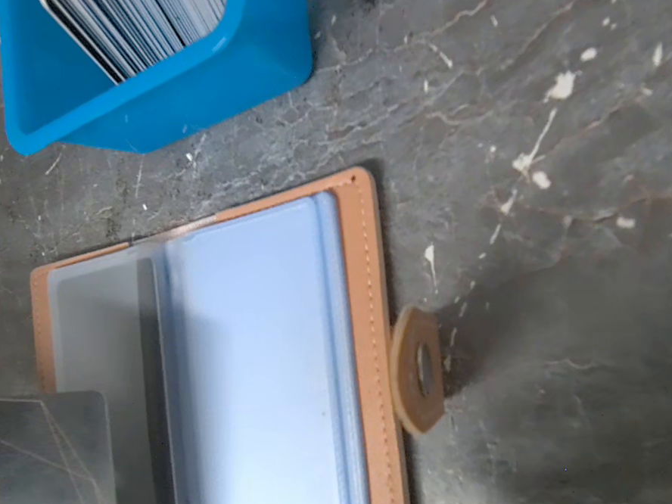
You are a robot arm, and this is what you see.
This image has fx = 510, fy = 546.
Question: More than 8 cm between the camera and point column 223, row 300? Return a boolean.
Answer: true

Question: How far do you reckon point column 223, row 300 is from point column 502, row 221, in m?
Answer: 0.087

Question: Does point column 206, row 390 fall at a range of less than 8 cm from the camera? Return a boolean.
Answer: false

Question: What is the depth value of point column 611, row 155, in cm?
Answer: 11.1

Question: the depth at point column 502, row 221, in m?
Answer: 0.124

